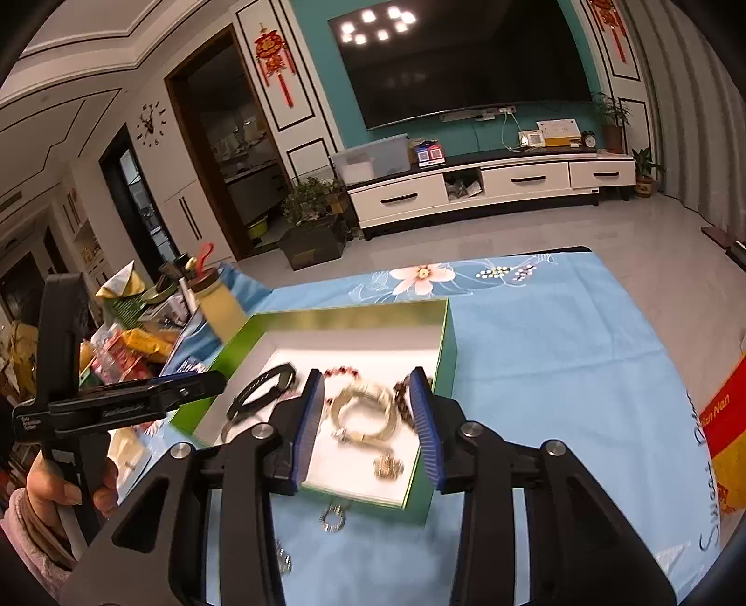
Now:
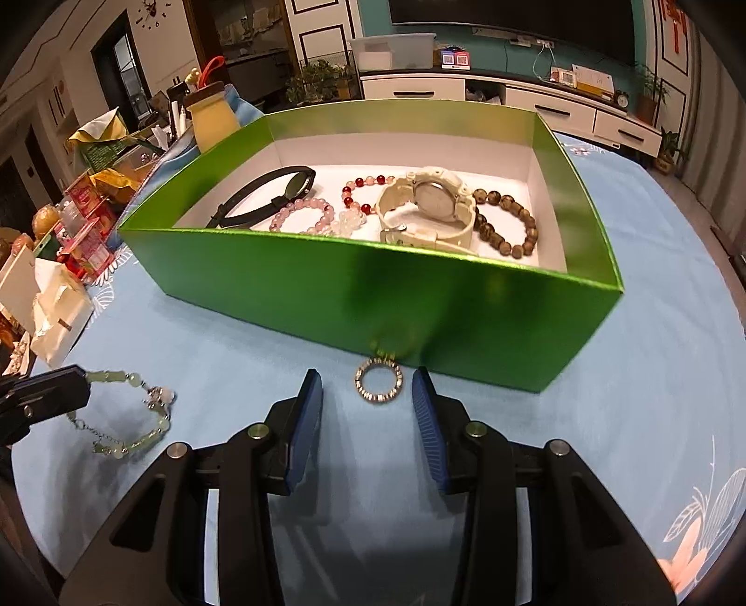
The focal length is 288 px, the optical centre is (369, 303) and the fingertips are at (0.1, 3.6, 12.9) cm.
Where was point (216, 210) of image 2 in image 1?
[232, 401]
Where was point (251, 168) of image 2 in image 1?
[253, 359]
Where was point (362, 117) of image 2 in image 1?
[328, 317]
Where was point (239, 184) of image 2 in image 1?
[246, 380]
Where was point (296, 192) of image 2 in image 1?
[285, 385]
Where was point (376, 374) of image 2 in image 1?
[330, 516]
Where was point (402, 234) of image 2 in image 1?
[343, 435]
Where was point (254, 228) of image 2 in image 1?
[260, 414]
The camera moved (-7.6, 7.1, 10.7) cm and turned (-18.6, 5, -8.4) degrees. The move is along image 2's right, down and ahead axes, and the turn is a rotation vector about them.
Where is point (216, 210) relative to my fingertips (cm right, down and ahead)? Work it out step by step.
Same point in image 1: (232, 401)
Lens distortion: too large to triangulate
Depth ≈ 23.1 cm
Right of the camera ≈ -14.2 cm
Down from the camera ≈ -8.7 cm
Offset = (right, down, depth) − fingertips = (-14.2, -8.7, 23.1) − (0.1, 3.6, 12.9) = (-14.3, -12.3, 10.2) cm
Between the fingers? no
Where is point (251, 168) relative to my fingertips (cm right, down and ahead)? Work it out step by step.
Same point in image 1: (253, 359)
Lens distortion: too large to triangulate
Depth ≈ 25.9 cm
Right of the camera ≈ -12.3 cm
Down from the camera ≈ -14.0 cm
Offset = (right, down, depth) − fingertips = (-12.3, -14.0, 25.9) − (0.1, 3.6, 12.9) = (-12.4, -17.6, 13.0) cm
Between the fingers? no
